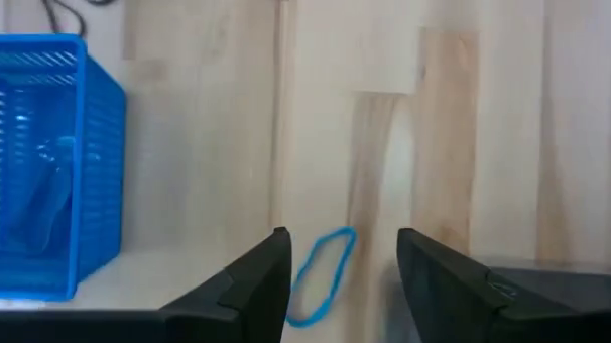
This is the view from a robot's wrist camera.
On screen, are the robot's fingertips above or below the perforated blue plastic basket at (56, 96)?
below
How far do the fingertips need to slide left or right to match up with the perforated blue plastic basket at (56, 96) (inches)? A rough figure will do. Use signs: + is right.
-8
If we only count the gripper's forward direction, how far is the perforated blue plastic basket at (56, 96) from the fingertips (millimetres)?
151
